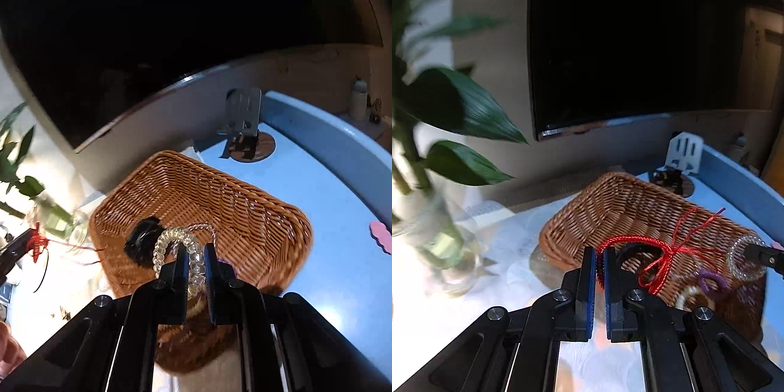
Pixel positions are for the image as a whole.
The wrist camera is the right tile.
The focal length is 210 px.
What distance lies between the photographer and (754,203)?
346 mm

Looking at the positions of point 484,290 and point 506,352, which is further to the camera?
point 484,290

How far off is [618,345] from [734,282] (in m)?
0.19

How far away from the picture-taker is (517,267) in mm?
290

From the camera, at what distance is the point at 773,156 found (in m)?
1.16

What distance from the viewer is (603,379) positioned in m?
0.17

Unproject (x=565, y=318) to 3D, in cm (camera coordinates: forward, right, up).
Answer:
(7.1, -0.9, -4.6)

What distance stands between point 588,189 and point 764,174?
5.648 ft

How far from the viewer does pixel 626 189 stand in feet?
1.16

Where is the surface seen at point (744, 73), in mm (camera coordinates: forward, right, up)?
(364, 390, 315)

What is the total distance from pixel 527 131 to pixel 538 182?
10.4 cm

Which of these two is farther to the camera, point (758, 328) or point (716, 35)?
point (716, 35)

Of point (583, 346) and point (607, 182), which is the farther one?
point (607, 182)

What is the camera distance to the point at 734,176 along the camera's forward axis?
0.37 m

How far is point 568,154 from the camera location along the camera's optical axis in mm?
398

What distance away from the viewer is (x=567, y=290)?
0.08 m

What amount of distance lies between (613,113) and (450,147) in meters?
0.21
